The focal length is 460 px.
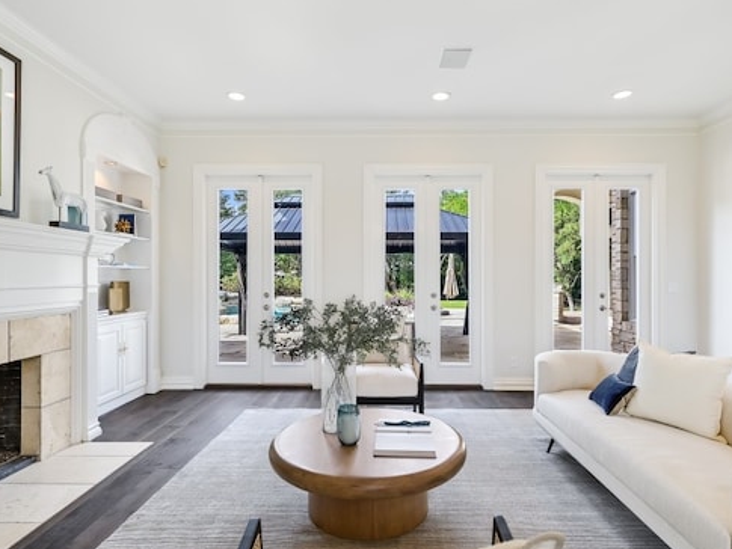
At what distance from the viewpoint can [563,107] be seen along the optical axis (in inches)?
178

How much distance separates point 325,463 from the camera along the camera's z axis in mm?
2060

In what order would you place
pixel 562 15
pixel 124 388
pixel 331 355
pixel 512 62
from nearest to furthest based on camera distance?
pixel 331 355 < pixel 562 15 < pixel 512 62 < pixel 124 388

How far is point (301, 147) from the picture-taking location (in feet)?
16.5

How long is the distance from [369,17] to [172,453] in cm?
326

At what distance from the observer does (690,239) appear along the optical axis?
191 inches

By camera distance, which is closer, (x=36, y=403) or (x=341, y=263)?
(x=36, y=403)

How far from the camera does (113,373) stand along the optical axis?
14.0ft

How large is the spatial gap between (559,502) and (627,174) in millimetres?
3835

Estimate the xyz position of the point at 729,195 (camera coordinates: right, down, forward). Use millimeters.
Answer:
(3557, -772, 4377)

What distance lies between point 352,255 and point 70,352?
2.66m

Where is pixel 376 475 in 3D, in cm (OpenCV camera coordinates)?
(5, 86, 193)

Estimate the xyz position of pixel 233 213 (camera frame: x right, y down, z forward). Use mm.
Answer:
(-1485, -683, 5191)

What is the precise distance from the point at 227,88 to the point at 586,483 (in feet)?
13.6

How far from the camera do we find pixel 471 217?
5.05 metres

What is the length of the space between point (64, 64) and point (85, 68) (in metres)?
0.20

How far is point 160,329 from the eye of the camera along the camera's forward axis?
504 centimetres

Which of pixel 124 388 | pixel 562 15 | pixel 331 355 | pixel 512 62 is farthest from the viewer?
pixel 124 388

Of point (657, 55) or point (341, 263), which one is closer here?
point (657, 55)

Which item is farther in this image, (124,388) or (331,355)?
(124,388)

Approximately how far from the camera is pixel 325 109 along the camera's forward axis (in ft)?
15.2

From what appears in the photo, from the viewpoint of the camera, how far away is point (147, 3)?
288cm

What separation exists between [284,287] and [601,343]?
11.7 feet
